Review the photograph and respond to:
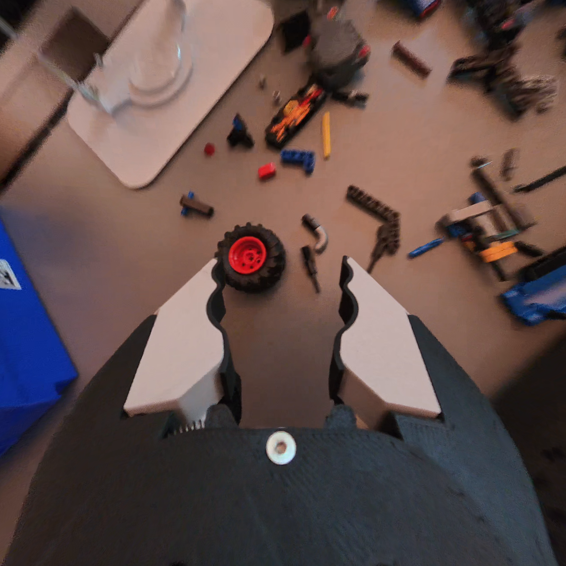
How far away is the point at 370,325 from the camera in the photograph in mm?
84

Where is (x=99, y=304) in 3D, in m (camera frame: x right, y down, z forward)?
(-0.191, 0.022, 0.247)

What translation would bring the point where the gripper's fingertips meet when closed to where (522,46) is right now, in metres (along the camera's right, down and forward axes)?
(0.181, -0.164, 0.028)

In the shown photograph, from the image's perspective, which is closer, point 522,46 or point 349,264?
point 349,264

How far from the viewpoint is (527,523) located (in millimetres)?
43

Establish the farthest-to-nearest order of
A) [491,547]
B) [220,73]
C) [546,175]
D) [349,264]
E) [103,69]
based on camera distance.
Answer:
[103,69]
[220,73]
[546,175]
[349,264]
[491,547]

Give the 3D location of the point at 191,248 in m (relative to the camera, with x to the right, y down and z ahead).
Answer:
(-0.088, -0.033, 0.229)

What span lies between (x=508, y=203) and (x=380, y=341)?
169 mm

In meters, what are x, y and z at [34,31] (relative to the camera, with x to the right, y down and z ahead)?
(-0.337, -0.342, 0.323)

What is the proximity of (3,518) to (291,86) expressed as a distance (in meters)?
0.519

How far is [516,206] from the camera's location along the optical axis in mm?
163

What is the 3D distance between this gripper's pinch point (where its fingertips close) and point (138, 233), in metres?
0.180

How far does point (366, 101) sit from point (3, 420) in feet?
1.280

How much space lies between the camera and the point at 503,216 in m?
0.168

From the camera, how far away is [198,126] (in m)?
0.242

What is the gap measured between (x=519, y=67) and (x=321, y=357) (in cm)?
26.6

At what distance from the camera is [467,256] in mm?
173

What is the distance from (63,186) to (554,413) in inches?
18.61

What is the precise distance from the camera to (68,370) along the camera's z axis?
0.234m

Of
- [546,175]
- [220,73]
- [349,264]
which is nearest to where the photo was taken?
[349,264]

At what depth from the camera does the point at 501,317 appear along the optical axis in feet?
0.538

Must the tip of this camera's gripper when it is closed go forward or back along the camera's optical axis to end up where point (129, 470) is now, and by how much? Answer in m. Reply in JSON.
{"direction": "back", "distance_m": 0.106}

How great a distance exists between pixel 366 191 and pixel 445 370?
164 millimetres

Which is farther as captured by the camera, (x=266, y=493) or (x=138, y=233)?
(x=138, y=233)

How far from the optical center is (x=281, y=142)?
212mm

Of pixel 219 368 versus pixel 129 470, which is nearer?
pixel 129 470

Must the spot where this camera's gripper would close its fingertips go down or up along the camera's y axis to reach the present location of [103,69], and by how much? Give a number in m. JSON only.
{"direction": "up", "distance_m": 0.233}
